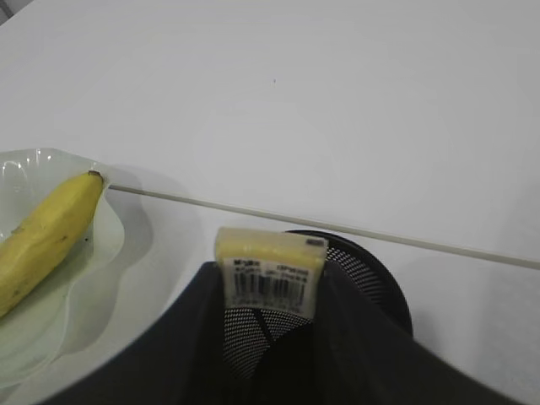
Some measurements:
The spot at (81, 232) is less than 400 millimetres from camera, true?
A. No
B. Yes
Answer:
B
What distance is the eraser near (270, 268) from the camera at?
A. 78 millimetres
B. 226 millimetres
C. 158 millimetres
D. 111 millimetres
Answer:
D
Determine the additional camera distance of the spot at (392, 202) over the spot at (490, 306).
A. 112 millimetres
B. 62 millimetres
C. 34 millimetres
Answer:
B
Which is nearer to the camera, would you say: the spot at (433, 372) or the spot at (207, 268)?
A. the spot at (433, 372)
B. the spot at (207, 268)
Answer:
A
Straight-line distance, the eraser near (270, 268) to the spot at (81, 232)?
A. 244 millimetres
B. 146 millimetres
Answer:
A
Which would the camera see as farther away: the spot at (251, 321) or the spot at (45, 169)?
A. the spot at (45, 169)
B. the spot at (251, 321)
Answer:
A
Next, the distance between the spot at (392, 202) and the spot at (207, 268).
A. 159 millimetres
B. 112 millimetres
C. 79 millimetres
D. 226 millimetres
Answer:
D
